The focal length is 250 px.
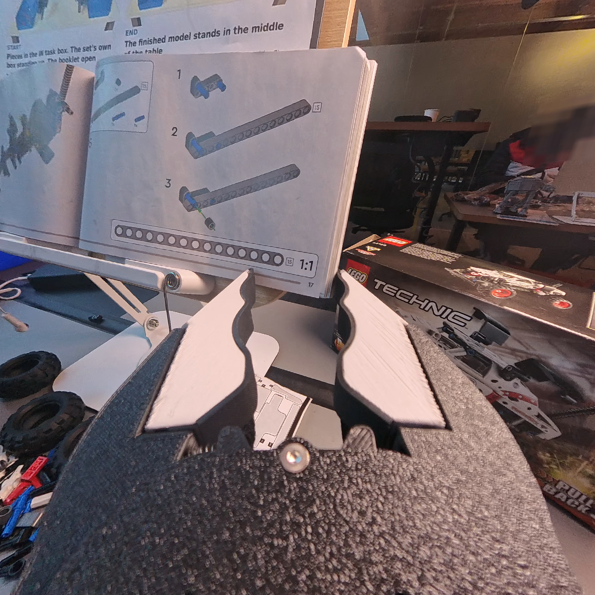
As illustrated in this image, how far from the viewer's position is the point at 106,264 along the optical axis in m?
0.167

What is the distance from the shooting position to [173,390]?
0.070 m

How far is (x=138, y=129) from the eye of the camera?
0.512 ft

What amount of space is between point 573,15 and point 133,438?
418.8 cm

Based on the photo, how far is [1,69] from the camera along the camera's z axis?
0.677 feet

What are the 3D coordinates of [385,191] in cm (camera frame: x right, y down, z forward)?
(69.6, -84.2, 198.5)

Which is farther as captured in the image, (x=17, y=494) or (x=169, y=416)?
(x=17, y=494)

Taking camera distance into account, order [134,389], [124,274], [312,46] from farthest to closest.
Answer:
[124,274], [312,46], [134,389]

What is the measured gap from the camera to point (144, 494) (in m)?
0.046

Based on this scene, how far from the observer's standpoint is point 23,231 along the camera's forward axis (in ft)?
0.642

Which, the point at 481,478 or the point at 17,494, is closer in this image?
the point at 481,478

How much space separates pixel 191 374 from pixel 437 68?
148.68 inches

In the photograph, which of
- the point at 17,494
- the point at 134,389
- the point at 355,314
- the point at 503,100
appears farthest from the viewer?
the point at 503,100

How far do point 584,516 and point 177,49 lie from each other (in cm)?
42.9

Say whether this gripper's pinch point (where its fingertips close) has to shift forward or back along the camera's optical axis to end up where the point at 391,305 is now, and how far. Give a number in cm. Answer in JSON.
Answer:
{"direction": "forward", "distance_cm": 9.6}

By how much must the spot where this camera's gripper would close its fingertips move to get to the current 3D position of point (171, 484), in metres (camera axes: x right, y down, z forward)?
(-0.024, 0.050, -0.105)

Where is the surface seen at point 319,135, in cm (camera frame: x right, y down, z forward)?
(1.2, -8.4, 13.0)

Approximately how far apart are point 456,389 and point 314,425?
0.684 feet

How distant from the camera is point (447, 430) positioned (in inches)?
2.39

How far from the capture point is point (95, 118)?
0.166 meters

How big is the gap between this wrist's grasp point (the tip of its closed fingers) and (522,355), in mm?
174

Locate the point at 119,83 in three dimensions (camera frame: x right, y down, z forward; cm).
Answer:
(-11.2, -13.5, 15.8)

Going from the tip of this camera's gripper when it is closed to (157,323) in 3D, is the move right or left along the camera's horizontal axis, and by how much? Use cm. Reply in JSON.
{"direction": "left", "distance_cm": 19.6}

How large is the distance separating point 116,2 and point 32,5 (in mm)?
90

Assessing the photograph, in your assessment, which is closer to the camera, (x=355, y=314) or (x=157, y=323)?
(x=355, y=314)

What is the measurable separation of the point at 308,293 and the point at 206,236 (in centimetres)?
7.2

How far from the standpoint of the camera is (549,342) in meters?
0.167
